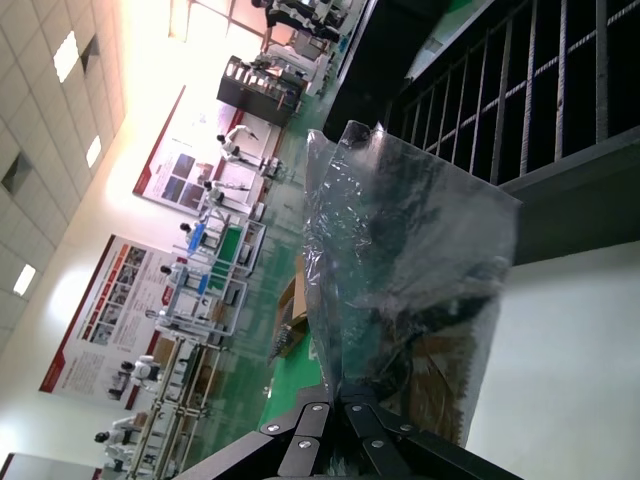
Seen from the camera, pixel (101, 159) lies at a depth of 7.27 m.
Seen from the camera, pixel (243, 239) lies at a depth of 6.67 m.
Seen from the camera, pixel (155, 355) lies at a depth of 6.46 m.
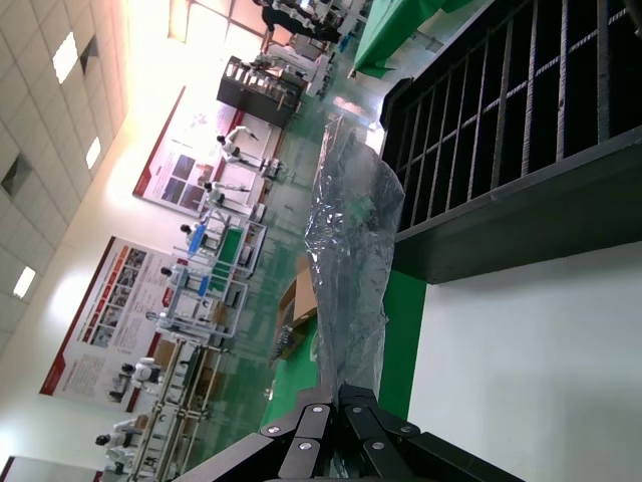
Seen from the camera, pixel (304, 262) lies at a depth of 1.36 m.
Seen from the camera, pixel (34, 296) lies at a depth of 6.54 m.
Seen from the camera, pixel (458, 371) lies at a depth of 0.55 m.
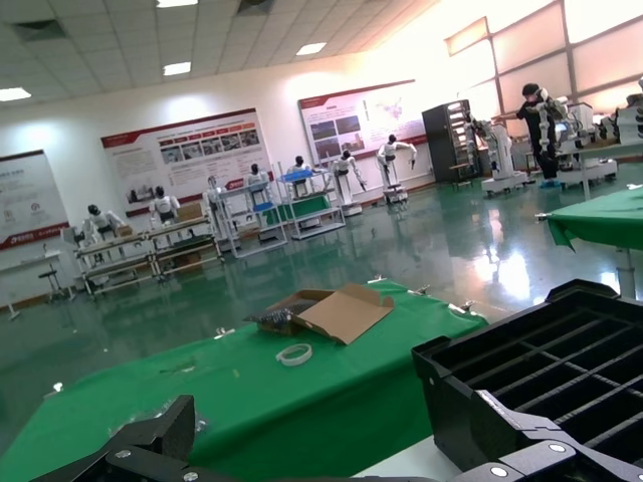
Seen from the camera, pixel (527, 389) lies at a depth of 0.49 m.
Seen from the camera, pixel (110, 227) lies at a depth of 6.44 m.
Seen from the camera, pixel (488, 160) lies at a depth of 7.58 m.
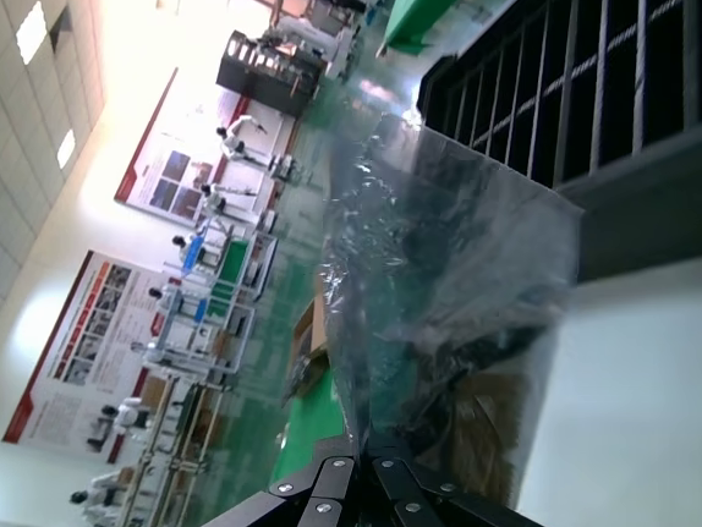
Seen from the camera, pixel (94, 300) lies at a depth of 6.99 m.
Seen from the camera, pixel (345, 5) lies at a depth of 6.01 m.
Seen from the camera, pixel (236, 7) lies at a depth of 7.99 m.
